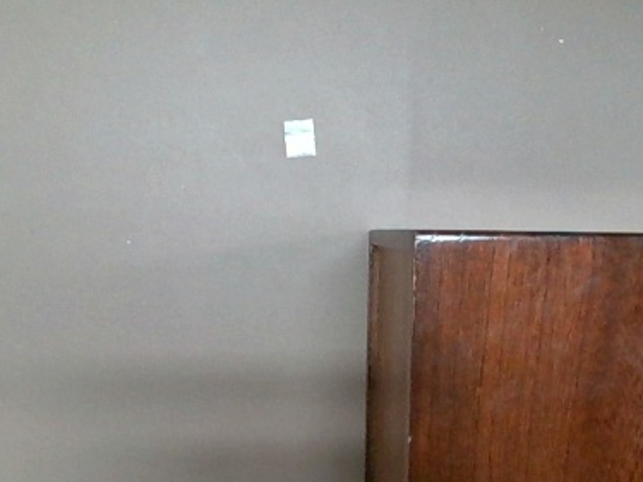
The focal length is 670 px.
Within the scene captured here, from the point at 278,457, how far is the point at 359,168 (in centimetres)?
25.4

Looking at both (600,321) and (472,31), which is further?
(472,31)

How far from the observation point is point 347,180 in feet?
1.83

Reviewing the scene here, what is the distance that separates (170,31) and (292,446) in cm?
35.8

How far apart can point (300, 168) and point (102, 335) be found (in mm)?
217

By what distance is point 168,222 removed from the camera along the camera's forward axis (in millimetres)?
550

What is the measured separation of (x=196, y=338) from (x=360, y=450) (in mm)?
171

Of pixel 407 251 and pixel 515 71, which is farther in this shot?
pixel 515 71

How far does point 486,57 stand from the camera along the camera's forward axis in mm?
564

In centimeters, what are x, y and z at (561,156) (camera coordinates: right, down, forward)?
(19.9, -6.9, 56.9)

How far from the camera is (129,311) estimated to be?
549 millimetres

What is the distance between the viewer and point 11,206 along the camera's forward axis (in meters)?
0.54

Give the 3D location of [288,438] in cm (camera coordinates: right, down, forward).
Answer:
(-2.8, 17.0, 55.8)

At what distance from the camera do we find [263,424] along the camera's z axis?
1.825 ft

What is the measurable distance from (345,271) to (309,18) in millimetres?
208

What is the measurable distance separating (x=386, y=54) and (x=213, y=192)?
0.593 feet

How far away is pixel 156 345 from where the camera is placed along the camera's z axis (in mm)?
551

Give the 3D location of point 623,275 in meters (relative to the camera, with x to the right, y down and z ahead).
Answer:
(0.160, 0.019, 0.358)

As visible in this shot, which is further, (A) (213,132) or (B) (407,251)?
(A) (213,132)

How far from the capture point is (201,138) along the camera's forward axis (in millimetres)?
551

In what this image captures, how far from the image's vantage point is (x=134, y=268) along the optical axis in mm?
549
